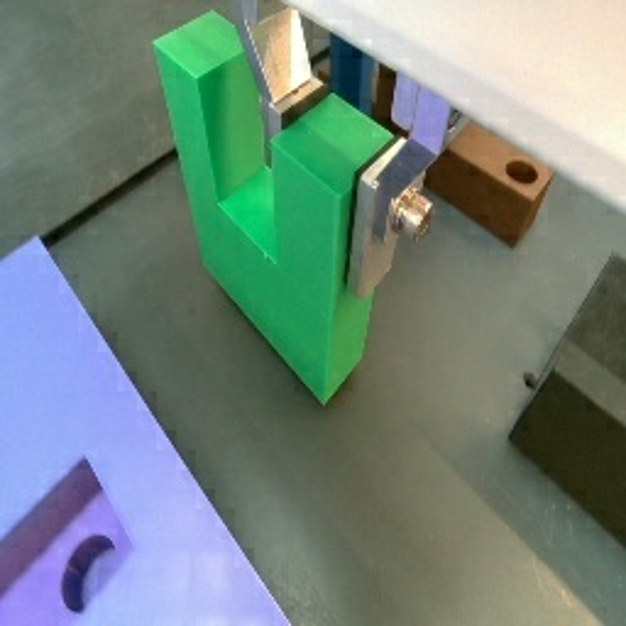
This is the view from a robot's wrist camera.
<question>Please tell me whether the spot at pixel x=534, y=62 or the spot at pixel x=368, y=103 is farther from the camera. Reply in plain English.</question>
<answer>That would be the spot at pixel x=368, y=103.</answer>
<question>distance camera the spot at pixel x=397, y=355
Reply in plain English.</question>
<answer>That's 8.3 inches.</answer>
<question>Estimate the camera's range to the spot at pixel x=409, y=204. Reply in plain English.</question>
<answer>Around 4.7 inches.</answer>
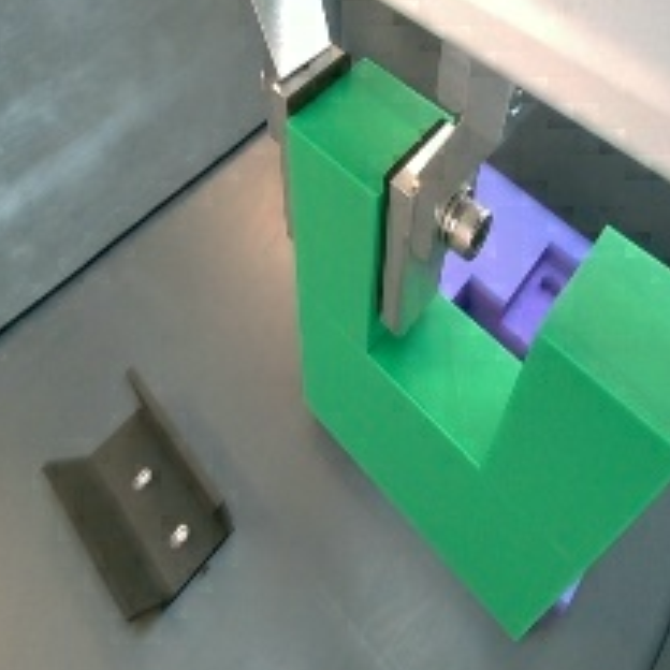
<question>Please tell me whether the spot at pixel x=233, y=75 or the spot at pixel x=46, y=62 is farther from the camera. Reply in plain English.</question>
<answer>That would be the spot at pixel x=233, y=75.</answer>
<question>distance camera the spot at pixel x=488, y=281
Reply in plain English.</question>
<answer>That's 17.2 inches.</answer>
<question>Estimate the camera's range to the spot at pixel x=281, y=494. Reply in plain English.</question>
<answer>Around 16.0 inches.</answer>
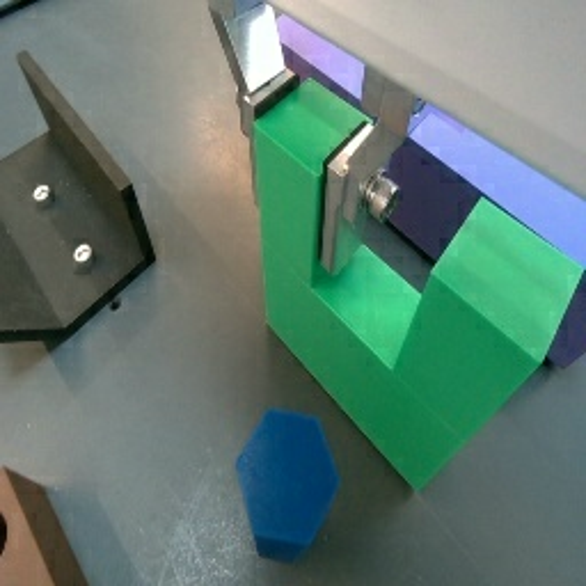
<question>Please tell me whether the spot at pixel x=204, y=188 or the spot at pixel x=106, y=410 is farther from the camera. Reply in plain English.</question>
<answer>That would be the spot at pixel x=204, y=188.</answer>
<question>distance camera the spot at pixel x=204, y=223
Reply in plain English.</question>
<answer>That's 9.1 inches.</answer>
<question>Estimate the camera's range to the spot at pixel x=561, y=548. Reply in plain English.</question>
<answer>Around 6.4 inches.</answer>
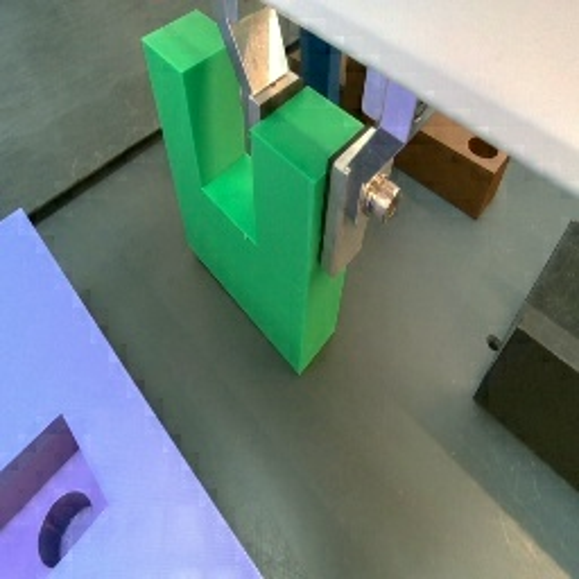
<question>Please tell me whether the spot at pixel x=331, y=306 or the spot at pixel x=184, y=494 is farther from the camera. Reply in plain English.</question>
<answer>That would be the spot at pixel x=331, y=306.</answer>
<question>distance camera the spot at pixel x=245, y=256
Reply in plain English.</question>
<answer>That's 7.0 inches.</answer>
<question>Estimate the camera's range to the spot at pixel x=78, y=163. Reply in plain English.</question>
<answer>Around 10.4 inches.</answer>
